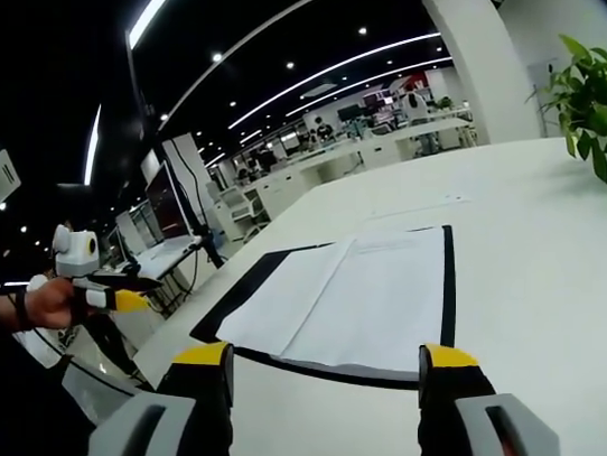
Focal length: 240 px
For the folder at (248, 291) and pixel (413, 378), which is farther from the camera?
Options: pixel (413, 378) | the folder at (248, 291)
the folder at (248, 291)
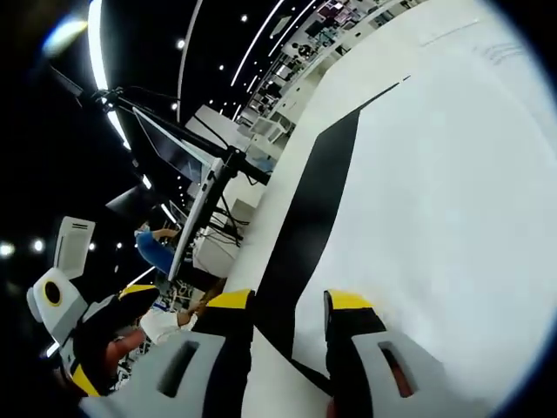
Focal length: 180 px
For pixel (269, 165) and pixel (409, 246), which is farther from the camera?
Options: pixel (269, 165) | pixel (409, 246)
pixel (269, 165)
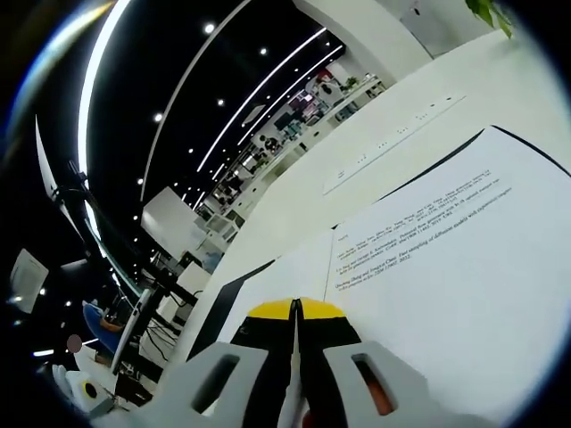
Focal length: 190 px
For the printed page at (446, 268) and pixel (302, 85), which is farther from the camera?
Options: pixel (302, 85) | the printed page at (446, 268)
pixel (302, 85)
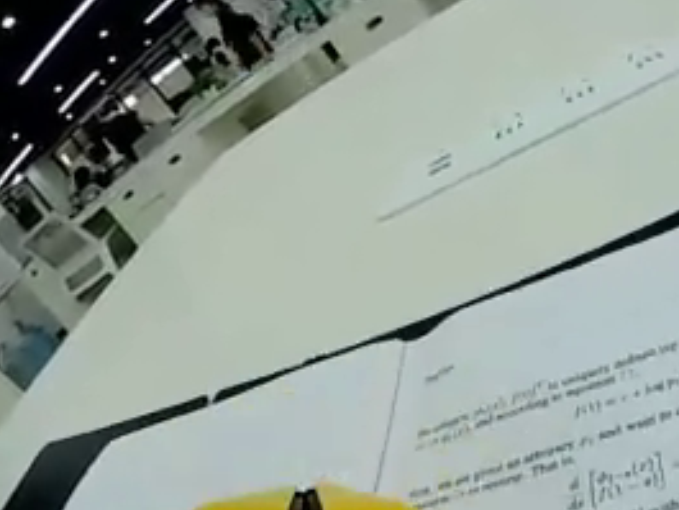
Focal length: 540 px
For pixel (234, 434) and pixel (90, 347), which is farther from the camera?
Options: pixel (90, 347) | pixel (234, 434)
pixel (90, 347)
